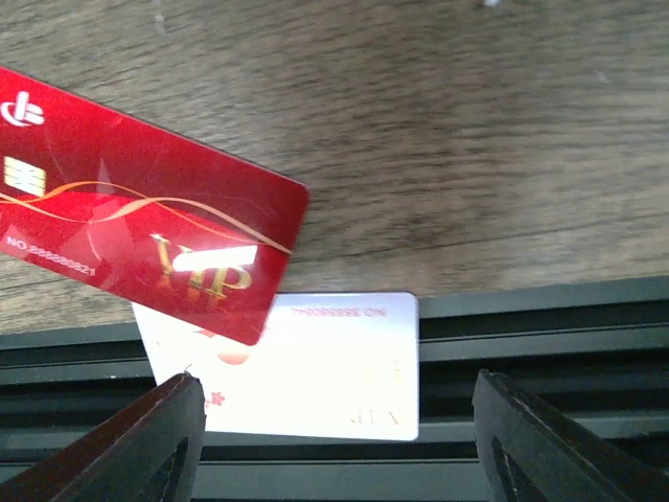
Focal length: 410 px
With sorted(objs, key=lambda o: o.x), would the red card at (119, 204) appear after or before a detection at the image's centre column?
before

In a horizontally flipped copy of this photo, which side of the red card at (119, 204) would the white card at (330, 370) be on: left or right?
left

